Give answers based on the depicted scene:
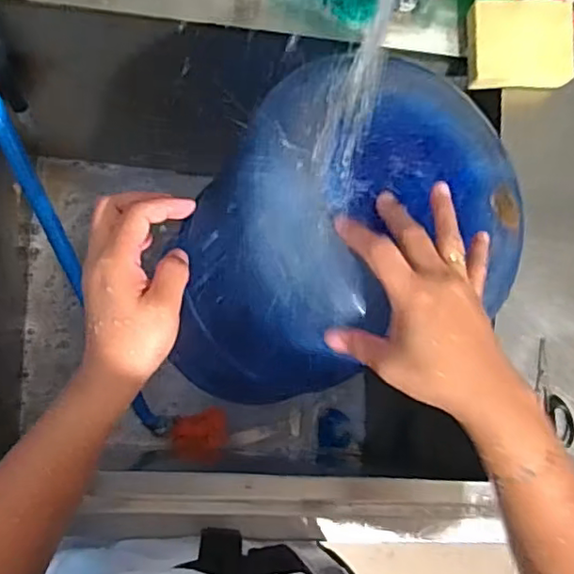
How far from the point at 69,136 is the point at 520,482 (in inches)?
28.50

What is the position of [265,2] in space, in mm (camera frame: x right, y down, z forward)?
(-27, -275, 656)

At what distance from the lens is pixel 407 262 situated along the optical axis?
42.1cm

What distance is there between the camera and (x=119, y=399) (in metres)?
0.376

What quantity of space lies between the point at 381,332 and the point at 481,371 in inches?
2.87

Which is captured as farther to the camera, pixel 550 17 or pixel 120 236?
pixel 550 17

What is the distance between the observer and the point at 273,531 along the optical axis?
54.4 centimetres

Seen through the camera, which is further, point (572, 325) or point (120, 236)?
point (572, 325)

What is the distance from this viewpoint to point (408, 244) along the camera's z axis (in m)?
0.430

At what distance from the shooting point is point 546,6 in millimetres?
654

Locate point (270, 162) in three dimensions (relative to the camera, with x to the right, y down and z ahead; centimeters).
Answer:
(-1.5, -8.4, 45.0)

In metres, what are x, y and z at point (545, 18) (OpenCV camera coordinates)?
(0.244, -0.248, 0.656)

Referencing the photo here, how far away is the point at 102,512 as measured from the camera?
52.9cm

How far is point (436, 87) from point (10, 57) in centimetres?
44.5

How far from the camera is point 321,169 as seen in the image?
1.454 ft

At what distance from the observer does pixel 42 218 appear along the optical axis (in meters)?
0.619

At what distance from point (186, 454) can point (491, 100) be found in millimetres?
579

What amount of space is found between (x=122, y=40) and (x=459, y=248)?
498 millimetres

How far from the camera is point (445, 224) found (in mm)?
447

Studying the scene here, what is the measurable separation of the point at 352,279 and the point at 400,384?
0.271 feet
